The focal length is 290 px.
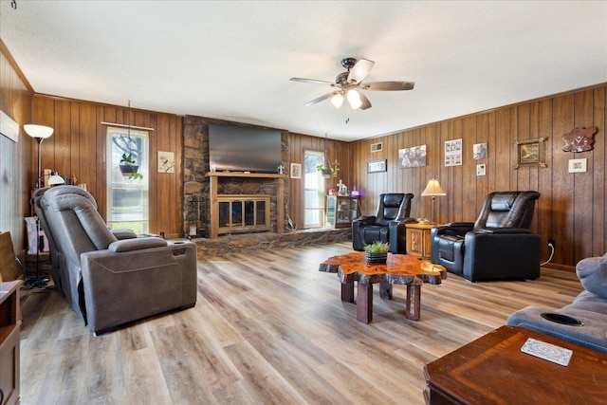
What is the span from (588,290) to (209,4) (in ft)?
10.4

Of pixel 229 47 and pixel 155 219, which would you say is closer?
pixel 229 47

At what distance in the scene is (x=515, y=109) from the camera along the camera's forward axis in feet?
14.5

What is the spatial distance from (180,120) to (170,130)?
0.87 feet

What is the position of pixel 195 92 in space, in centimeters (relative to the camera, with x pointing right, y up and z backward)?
(-147, 150, -399)

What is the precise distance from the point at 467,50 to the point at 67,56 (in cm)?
395

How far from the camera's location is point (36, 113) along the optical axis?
4059 millimetres

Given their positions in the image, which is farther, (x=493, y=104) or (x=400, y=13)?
(x=493, y=104)

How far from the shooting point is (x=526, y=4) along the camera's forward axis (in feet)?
6.99

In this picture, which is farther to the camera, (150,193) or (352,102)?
(150,193)

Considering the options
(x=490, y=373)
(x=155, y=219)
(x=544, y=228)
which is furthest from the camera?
(x=155, y=219)

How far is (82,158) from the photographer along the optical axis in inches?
172

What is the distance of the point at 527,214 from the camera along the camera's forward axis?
3.72m

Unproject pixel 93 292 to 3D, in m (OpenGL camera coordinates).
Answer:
(-1.53, -0.65, -2.12)

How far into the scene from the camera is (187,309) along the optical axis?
266 centimetres

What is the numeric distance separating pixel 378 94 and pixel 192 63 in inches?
94.0

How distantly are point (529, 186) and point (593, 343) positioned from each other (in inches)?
159

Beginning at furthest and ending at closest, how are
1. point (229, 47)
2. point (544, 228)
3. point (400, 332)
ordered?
point (544, 228) → point (229, 47) → point (400, 332)

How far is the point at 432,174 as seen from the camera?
5.64 meters

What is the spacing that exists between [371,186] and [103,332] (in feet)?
19.0

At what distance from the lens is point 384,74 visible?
3350 mm

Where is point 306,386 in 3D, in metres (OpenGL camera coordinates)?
(0.02, -0.99, -1.58)

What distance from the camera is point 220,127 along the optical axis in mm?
5371
